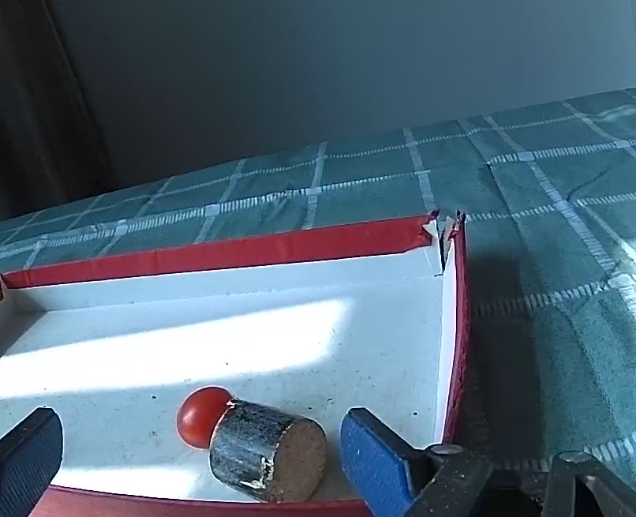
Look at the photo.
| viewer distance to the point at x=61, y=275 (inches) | 15 |
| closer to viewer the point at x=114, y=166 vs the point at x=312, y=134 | point at x=312, y=134 |
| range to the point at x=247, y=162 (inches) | 25 |
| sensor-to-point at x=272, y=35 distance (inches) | 44 |
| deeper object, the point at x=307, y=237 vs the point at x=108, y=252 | point at x=108, y=252 |
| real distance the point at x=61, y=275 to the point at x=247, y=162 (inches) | 11 |
